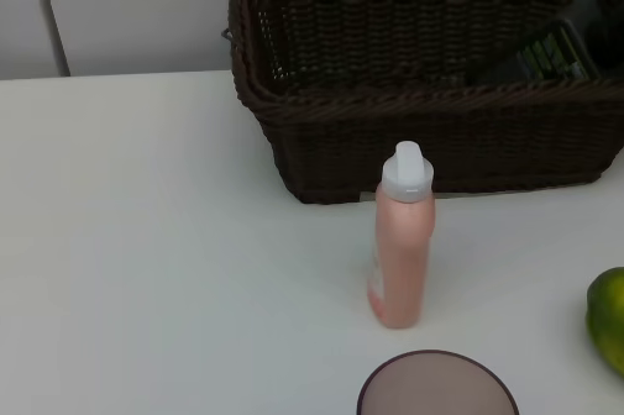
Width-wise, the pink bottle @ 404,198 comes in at 3.1 cm.
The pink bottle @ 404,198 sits 40.7 cm from the camera.
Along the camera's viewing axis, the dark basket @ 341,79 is 62.4 cm out.
